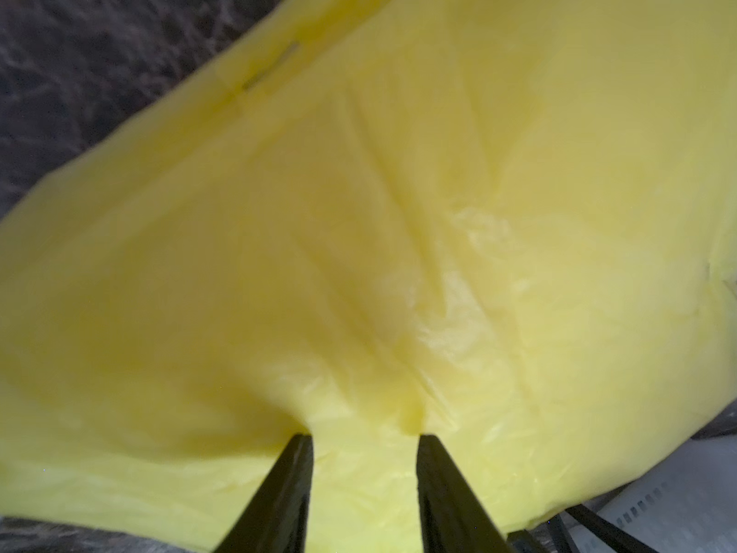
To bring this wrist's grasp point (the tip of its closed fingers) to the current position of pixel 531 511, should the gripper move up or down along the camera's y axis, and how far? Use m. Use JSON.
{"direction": "down", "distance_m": 0.093}

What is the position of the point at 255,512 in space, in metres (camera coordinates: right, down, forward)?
(-0.023, 0.046, 0.064)

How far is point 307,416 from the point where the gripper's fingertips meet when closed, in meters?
0.03

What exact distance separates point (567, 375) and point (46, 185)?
0.17m

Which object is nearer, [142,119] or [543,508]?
[142,119]

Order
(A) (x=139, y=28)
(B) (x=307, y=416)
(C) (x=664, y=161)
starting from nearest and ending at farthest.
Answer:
(A) (x=139, y=28)
(C) (x=664, y=161)
(B) (x=307, y=416)

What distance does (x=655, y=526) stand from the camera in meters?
0.28

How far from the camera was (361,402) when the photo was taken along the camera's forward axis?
11.6 centimetres

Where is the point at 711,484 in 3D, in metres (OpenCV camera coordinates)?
(0.293, 0.166, 0.266)

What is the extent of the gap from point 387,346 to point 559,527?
0.23 metres

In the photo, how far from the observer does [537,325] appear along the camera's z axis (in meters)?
0.11

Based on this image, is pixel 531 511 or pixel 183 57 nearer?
pixel 183 57

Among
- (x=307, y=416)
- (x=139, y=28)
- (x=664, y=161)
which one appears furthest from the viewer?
(x=307, y=416)

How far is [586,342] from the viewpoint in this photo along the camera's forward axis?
117mm

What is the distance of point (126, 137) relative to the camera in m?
0.07

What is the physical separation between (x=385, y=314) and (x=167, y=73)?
0.08 meters

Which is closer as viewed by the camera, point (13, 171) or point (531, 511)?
point (13, 171)

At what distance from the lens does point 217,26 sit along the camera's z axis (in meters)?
0.06

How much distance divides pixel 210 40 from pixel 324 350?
80mm

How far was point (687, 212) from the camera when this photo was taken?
0.10 meters

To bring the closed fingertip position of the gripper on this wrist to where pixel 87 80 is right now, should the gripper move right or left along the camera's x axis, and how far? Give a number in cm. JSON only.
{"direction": "left", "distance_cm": 5.4}

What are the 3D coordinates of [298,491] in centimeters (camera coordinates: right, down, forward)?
(-1.7, 4.9, 7.6)

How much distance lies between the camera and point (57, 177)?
0.07 m

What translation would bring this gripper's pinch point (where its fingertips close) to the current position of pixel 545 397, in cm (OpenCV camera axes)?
(7.4, -0.3, 3.3)

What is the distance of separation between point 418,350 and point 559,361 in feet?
0.18

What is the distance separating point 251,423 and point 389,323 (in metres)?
0.06

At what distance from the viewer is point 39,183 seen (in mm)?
65
